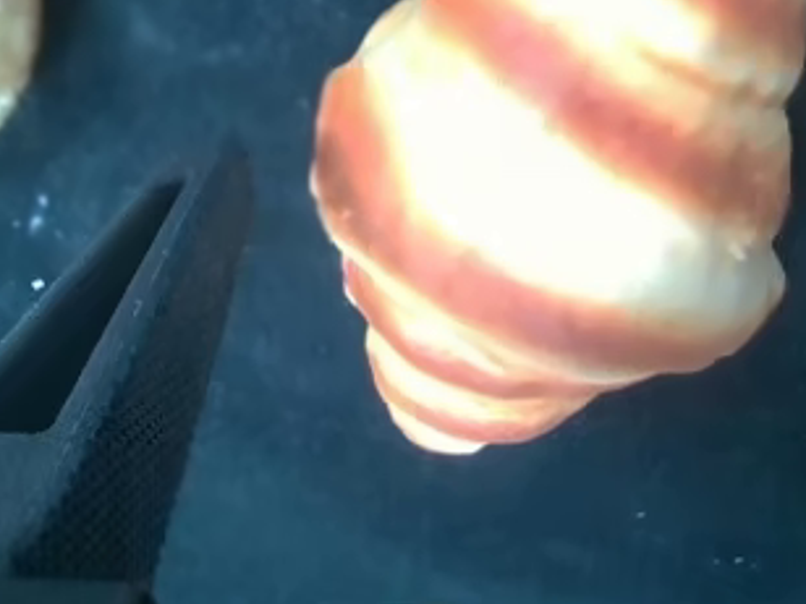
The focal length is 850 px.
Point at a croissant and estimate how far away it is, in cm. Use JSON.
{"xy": [577, 150], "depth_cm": 11.7}
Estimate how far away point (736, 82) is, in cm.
12.1
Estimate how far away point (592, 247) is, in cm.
12.1
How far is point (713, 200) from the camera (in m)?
0.124
